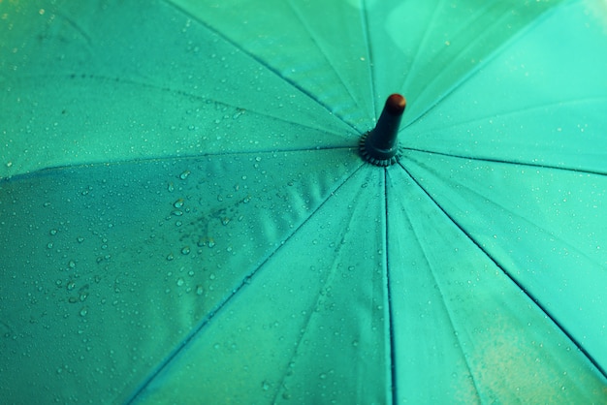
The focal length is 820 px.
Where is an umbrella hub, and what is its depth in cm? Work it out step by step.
Location: (384, 134)
Edges: (372, 164), (399, 94)
Size in the image = sqrt((399 - 372)**2 + (164 - 94)**2) = 75 px
Physical size ~ 5.5 cm
Distance = focal length * physical size / size in the image = 820 * 5.5 / 75 = 60.1 cm
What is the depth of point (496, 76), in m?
0.72
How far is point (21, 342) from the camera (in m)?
0.61
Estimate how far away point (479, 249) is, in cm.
63.2
